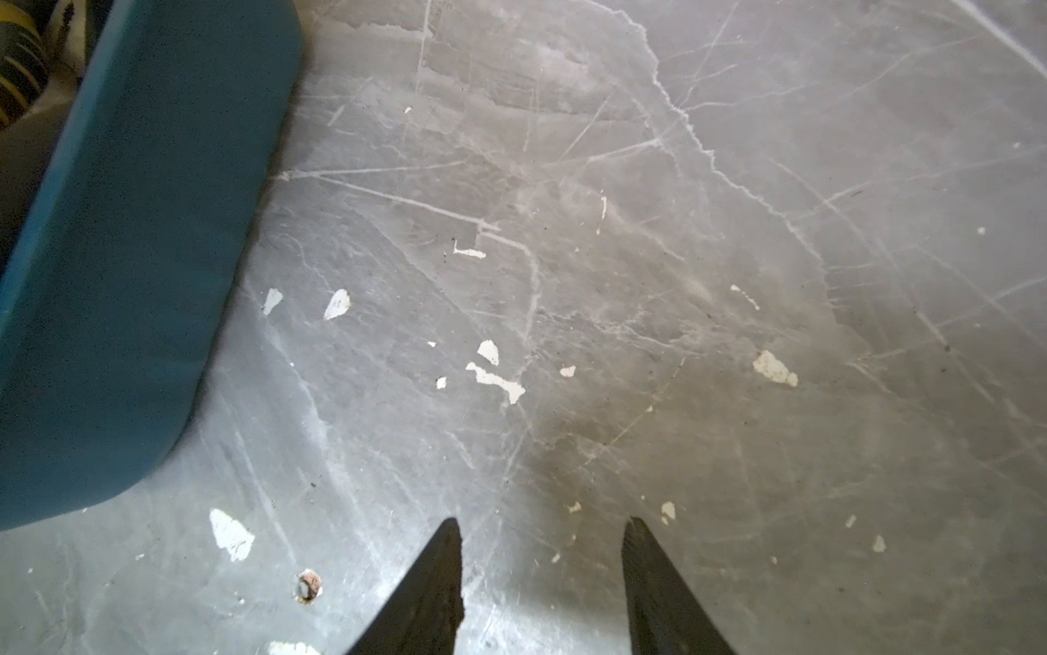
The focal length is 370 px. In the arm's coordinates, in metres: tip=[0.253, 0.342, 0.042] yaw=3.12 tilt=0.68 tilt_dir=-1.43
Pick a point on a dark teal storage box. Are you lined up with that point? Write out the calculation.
Dark teal storage box: pixel (121, 267)
Spot straight below the gripper: (549, 506)
Offset right in the image ≈ -0.121 m
Offset up in the image ≈ 0.068 m
Image right, in the arm's axes = (cos(yaw), sin(yaw)) = (cos(3.12), sin(3.12)) = (-1.000, 0.022)
Image up, in the arm's axes = (-sin(yaw), cos(yaw)) = (-0.022, -1.000)
Move = offset right × image right + offset up × image up = -0.121 × (-1.000, 0.022) + 0.068 × (-0.022, -1.000) = (0.120, -0.071) m
Target = tip + move = (0.253, 0.342) + (0.120, -0.071) = (0.373, 0.271) m
Length of the move = √(0.120² + (-0.071)²) = 0.139 m
Lined up (within 0.02 m)? 0.139 ≥ 0.02, so no
